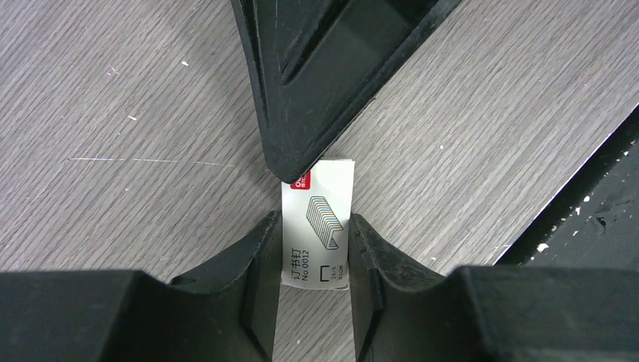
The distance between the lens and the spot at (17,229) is 149mm.
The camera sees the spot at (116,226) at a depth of 150mm.
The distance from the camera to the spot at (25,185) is 148mm.
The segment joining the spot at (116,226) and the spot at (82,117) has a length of 52mm.
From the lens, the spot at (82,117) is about 147mm away.
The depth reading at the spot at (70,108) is 147mm.
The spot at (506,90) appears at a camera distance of 152mm.
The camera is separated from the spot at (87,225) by 149mm.
